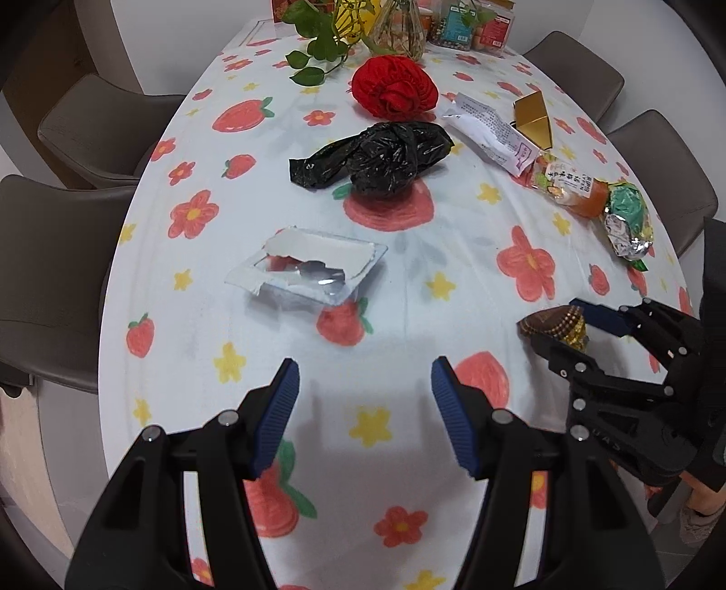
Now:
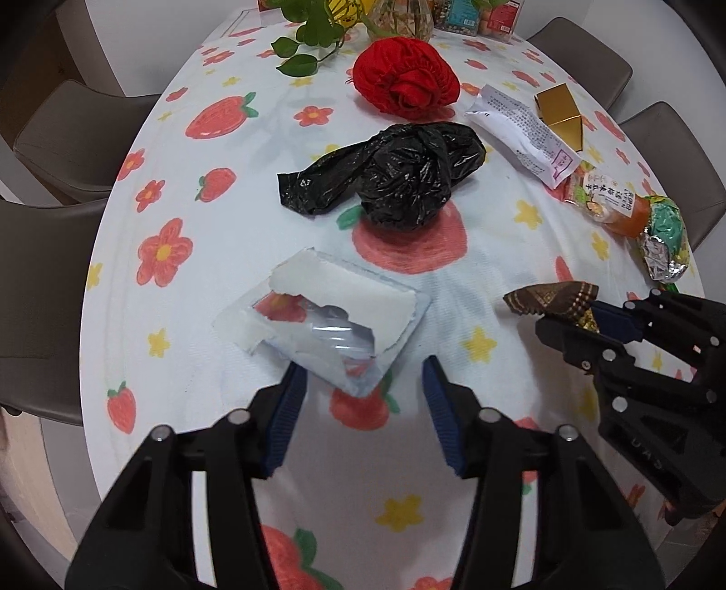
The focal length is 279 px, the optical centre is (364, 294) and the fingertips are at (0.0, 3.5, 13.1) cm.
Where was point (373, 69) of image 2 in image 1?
[366, 81]
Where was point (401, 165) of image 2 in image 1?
[379, 149]
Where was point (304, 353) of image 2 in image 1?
[294, 285]
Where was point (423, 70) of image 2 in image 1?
[405, 81]
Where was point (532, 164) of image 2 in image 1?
[495, 156]
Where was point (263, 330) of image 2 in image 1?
[263, 277]
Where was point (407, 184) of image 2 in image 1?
[382, 161]
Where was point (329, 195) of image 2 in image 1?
[327, 174]
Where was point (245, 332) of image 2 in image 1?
[250, 280]
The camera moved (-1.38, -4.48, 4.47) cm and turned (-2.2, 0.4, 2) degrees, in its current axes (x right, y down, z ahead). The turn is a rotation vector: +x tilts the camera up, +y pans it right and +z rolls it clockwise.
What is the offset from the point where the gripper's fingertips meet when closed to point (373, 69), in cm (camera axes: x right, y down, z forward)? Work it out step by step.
In image 1: (366, 81)
Lens distortion: too large to triangulate
Depth by eye ≈ 16.3 cm
Right of the camera ≈ 0.7 cm
Down from the camera ≈ -17.4 cm
From the fingertips = (right, down, depth) - fingertips = (0.7, -17.4, 16.3) - (0.0, 3.5, 13.1) = (0.7, -20.9, 3.2) cm
Would closing now pinch that exact spot? no
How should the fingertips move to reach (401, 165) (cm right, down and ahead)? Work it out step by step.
In image 1: (379, 149)
Lens distortion: too large to triangulate
Depth by eye ≈ 13.4 cm
Right of the camera ≈ 1.9 cm
Down from the camera ≈ -6.8 cm
From the fingertips = (right, down, depth) - fingertips = (1.9, -6.8, 13.4) - (0.0, 3.5, 13.1) = (1.9, -10.3, 0.3) cm
Would closing now pinch that exact spot? no
